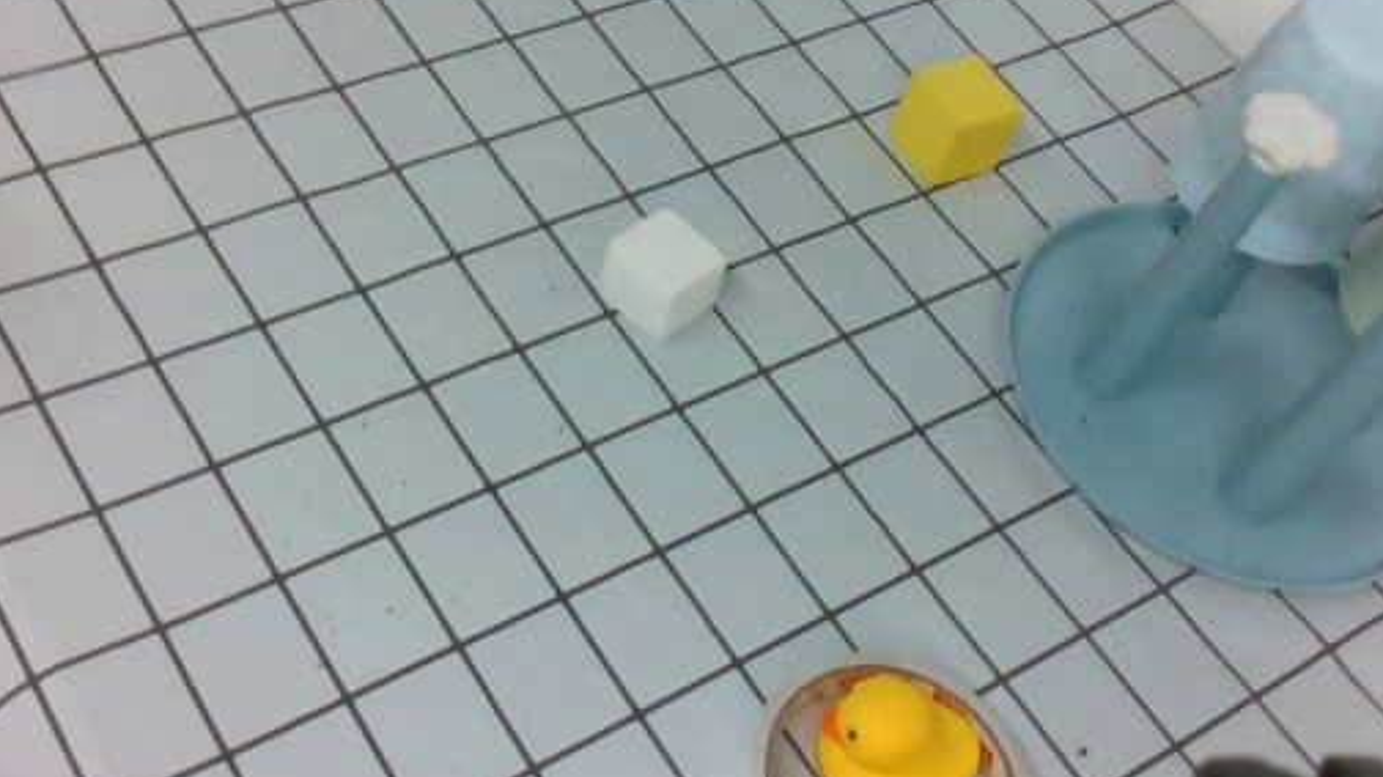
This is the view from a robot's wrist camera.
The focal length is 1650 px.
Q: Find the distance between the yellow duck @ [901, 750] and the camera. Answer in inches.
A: 19.5 inches
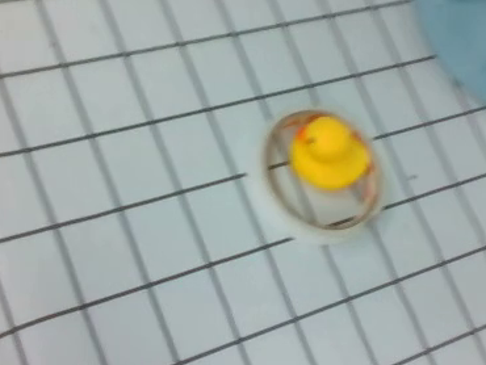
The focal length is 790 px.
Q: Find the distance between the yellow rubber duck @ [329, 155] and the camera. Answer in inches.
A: 19.0 inches
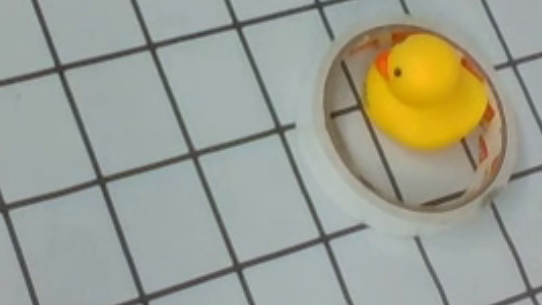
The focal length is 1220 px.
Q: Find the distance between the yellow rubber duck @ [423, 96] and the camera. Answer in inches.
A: 18.8 inches
